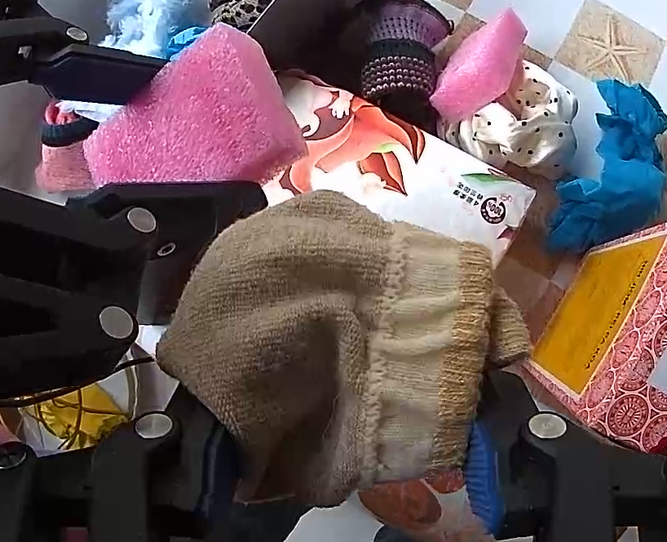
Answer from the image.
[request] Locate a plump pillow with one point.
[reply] The camera can't see the plump pillow from here.
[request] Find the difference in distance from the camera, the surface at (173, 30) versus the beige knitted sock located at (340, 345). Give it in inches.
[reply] Roughly 8.2 in.
